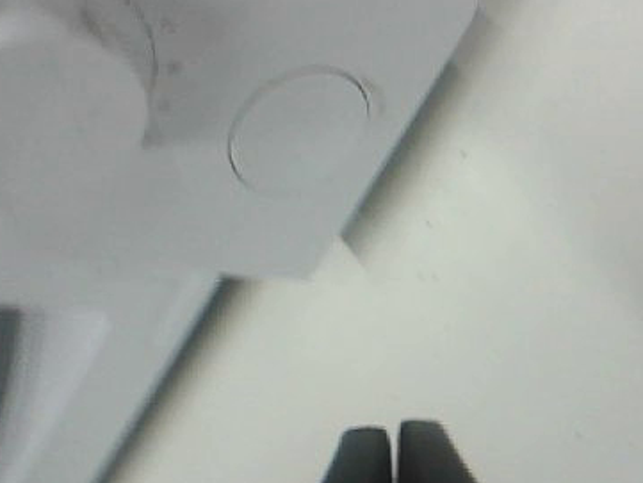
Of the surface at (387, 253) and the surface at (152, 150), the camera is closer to the surface at (152, 150).
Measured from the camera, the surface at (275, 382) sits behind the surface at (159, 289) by 38mm.
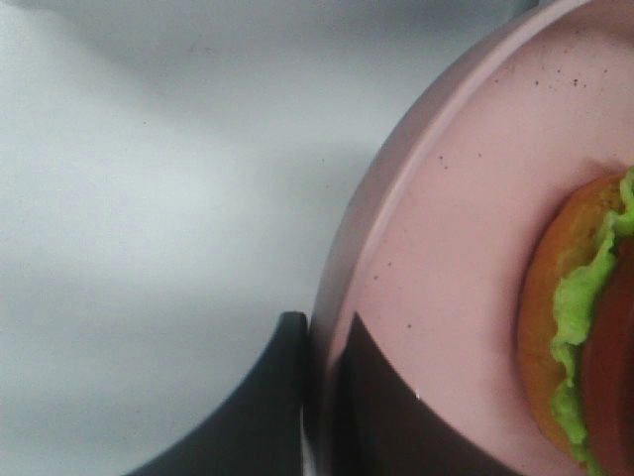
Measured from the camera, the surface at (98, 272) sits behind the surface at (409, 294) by 121mm.
